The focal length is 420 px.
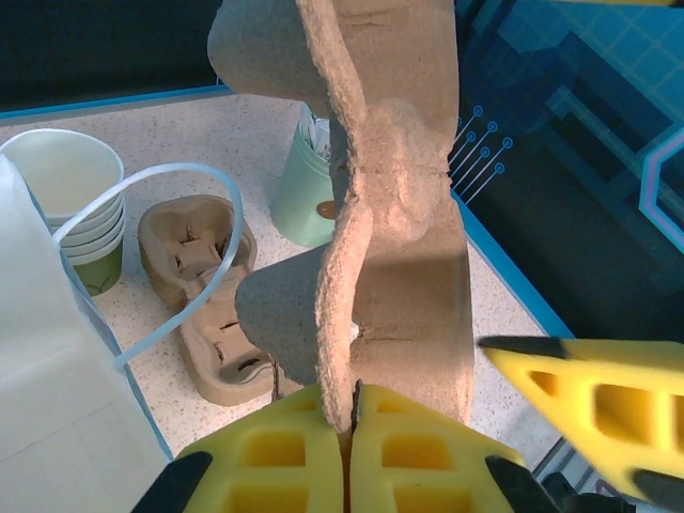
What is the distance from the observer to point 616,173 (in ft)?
1.811

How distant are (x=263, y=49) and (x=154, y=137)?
1.843 feet

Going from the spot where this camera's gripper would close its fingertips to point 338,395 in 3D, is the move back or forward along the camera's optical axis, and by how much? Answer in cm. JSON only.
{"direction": "back", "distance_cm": 2.5}

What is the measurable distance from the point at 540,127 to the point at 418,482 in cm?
66.0

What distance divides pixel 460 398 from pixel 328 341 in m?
0.103

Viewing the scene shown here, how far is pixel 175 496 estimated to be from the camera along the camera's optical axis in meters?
0.052

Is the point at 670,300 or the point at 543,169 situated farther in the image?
the point at 543,169

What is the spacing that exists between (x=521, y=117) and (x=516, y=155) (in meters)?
0.058

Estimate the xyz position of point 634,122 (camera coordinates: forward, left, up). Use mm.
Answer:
(518, -368, 168)

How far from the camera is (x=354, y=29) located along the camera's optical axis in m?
0.139

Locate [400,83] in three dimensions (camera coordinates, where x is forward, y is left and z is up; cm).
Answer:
(14.3, -2.0, 5.9)

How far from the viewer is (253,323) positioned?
105 millimetres

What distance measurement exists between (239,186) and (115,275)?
22.0 centimetres

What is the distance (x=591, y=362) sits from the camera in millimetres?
84

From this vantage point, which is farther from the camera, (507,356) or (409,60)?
(409,60)

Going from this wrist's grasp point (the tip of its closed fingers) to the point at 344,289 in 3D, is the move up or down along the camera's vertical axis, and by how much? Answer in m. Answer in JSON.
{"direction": "up", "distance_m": 0.029}

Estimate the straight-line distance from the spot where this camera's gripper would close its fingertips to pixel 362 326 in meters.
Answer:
0.059

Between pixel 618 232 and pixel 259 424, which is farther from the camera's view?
pixel 618 232

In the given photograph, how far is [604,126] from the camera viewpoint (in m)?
0.545

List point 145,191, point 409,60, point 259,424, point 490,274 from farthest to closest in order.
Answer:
point 490,274 > point 145,191 > point 409,60 > point 259,424

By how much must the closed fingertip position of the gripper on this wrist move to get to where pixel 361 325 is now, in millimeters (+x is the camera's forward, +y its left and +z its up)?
(58, -6, 9)

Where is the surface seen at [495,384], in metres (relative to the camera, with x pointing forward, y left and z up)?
(0.561, -0.208, -0.174)

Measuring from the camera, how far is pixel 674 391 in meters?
0.077

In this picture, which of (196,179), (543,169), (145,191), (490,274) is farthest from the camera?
(490,274)

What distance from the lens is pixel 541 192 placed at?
2.101 ft

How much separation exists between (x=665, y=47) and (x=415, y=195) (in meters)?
0.560

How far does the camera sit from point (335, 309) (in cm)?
6.8
